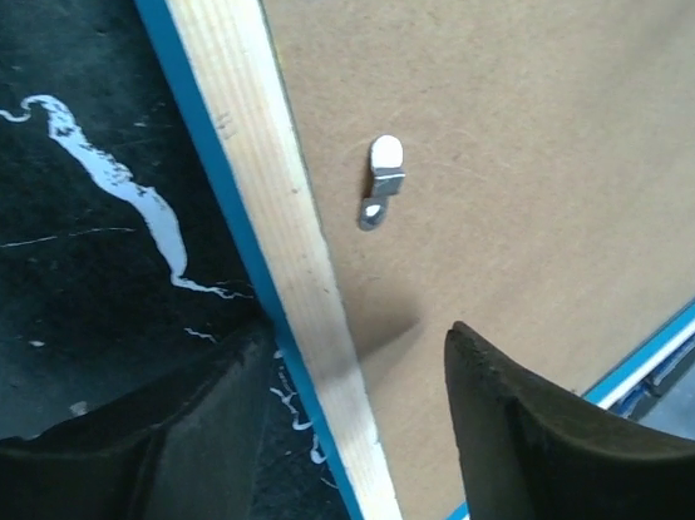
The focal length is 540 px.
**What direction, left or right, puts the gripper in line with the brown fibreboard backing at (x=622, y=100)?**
Confirmed: right.

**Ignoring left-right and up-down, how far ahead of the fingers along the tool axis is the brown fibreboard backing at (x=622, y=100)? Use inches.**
Roughly 2.9 inches.

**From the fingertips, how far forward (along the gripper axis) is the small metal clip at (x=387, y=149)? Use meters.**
0.021 meters forward.

